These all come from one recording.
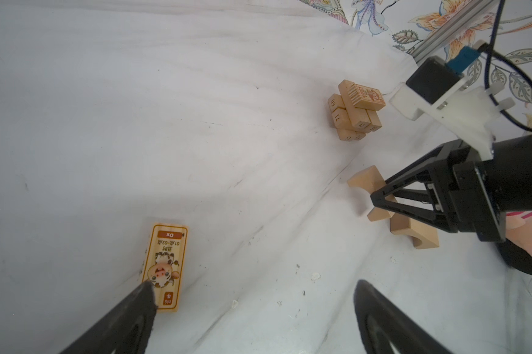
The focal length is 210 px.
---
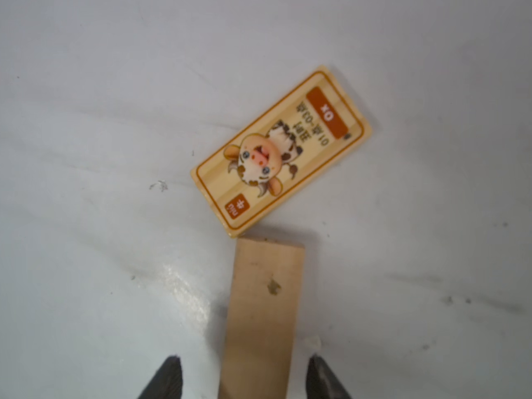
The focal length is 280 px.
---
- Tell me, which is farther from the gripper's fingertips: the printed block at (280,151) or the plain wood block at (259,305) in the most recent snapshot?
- the printed block
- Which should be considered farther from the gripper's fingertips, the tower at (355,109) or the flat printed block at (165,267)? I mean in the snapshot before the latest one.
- the tower
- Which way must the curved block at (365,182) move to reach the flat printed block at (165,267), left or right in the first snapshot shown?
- left
